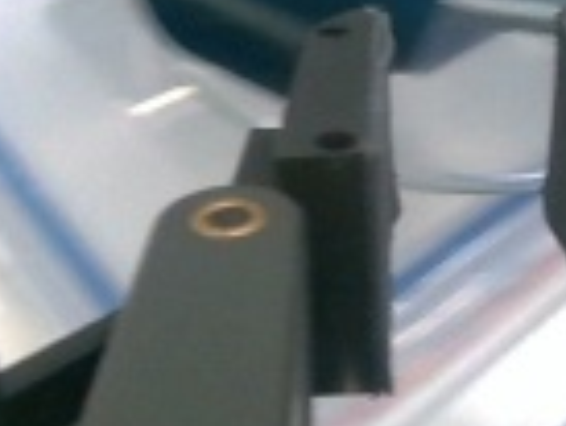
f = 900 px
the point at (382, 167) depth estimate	3.3 in
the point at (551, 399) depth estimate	16.8 in
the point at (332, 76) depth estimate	3.8 in
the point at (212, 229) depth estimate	3.0 in
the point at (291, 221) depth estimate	3.0 in
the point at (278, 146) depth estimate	3.3 in
